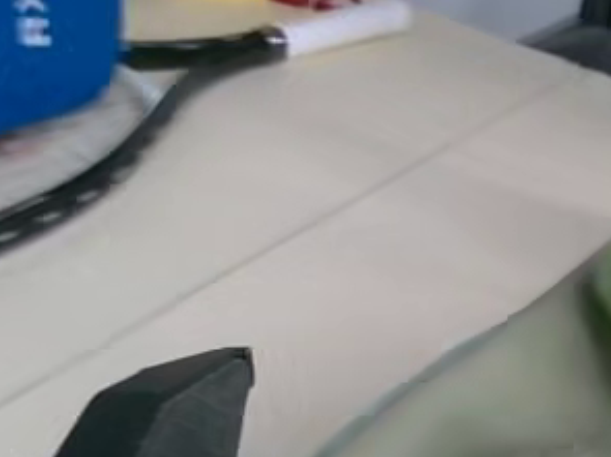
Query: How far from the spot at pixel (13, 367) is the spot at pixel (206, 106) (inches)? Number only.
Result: 11
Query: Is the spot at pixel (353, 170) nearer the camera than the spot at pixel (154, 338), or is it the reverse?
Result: spot at pixel (154, 338)
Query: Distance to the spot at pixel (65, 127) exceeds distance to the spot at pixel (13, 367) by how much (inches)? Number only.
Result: 7
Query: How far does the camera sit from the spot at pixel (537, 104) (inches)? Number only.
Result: 28
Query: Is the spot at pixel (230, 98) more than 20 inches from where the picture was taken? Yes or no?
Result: yes
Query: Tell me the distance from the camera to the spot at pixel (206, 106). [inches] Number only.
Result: 23
